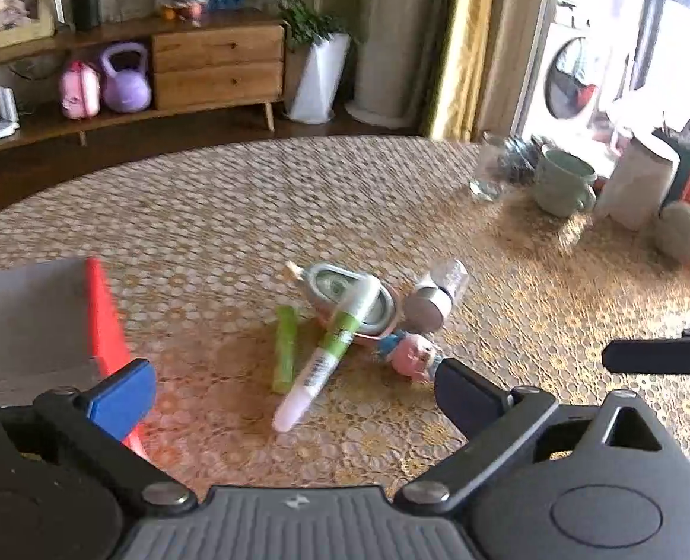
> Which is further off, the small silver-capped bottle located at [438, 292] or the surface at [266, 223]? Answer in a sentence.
Of the small silver-capped bottle located at [438, 292] and the surface at [266, 223], the one with the larger depth is the surface at [266, 223].
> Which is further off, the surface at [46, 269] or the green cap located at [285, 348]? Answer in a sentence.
Of the surface at [46, 269] and the green cap located at [285, 348], the one with the larger depth is the green cap located at [285, 348].
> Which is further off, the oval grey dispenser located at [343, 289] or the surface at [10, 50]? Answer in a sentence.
Of the oval grey dispenser located at [343, 289] and the surface at [10, 50], the one with the larger depth is the surface at [10, 50].
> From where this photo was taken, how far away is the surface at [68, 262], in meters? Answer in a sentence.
The camera is separated from the surface at [68, 262] by 0.245 m.
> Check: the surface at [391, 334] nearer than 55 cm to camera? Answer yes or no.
yes
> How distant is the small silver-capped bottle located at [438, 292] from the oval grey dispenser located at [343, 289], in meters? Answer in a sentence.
The distance of the oval grey dispenser located at [343, 289] from the small silver-capped bottle located at [438, 292] is about 0.081 m.
